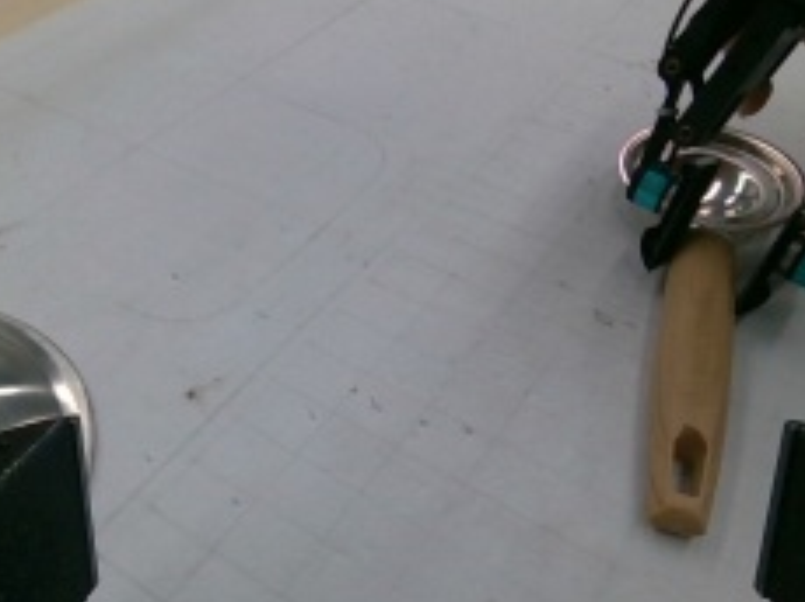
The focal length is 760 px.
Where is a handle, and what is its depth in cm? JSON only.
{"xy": [698, 320], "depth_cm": 24.9}
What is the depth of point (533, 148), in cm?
34.2
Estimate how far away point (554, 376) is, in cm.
25.6
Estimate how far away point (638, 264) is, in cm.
29.4
